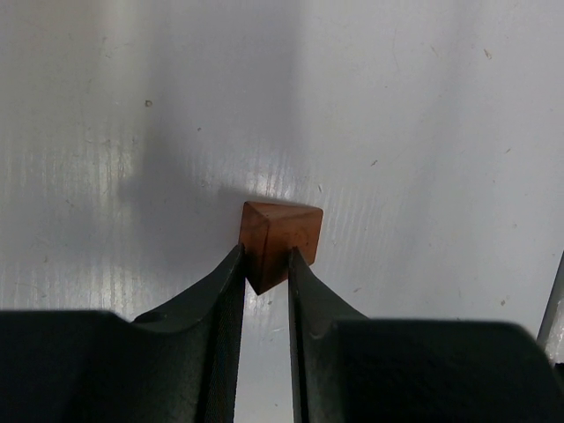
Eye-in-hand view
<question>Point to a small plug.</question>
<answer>I can't tell, because I don't see any small plug.</answer>
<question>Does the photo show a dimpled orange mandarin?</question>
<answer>No</answer>
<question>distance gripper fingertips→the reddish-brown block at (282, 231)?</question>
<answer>0.5 inches</answer>
